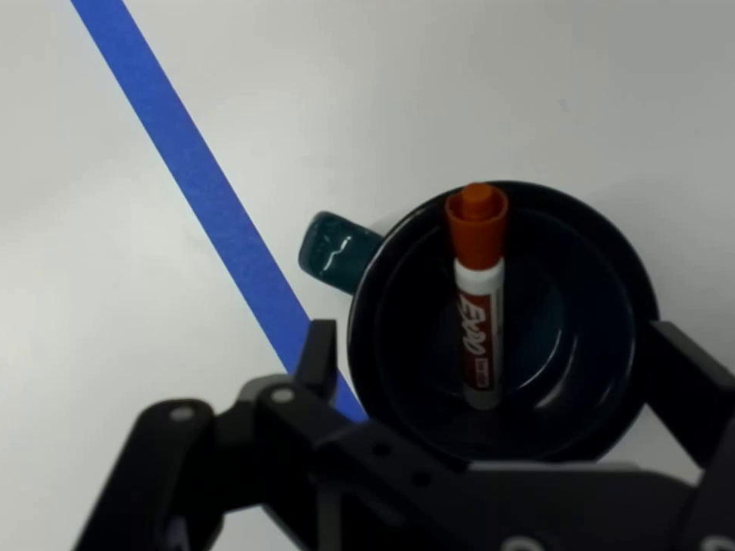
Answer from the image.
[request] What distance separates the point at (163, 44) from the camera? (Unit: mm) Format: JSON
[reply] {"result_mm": 294}
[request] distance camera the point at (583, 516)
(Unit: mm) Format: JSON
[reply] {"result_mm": 85}
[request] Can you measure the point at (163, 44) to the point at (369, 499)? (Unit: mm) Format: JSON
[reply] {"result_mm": 280}
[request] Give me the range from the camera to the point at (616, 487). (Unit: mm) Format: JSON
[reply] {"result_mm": 91}
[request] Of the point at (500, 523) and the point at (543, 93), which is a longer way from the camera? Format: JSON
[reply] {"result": "point at (543, 93)"}
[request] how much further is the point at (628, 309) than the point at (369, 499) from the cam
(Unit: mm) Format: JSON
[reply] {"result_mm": 101}
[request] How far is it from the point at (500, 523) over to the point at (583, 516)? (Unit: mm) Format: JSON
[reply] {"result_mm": 20}
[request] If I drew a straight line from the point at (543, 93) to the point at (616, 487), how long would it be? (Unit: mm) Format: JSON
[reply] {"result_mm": 228}
